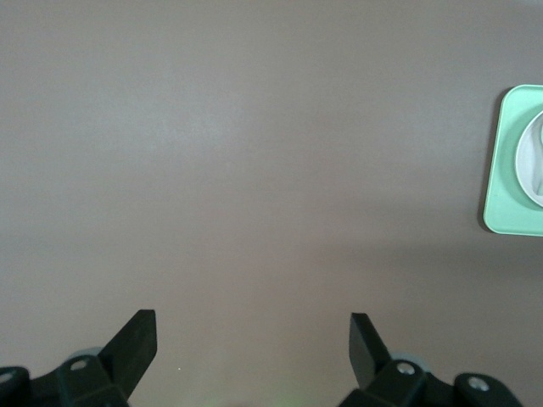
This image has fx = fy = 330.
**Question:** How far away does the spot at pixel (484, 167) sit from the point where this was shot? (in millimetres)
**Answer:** approximately 599 millimeters

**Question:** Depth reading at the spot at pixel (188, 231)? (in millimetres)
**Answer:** approximately 633 millimeters

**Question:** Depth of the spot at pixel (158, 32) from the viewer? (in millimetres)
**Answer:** approximately 582 millimeters

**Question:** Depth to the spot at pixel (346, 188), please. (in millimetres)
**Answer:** approximately 612 millimeters

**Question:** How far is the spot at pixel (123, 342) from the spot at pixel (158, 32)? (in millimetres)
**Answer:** approximately 604 millimeters

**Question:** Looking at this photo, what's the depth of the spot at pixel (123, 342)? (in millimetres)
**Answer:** approximately 123 millimeters

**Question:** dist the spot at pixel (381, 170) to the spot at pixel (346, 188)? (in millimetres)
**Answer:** approximately 71 millimeters

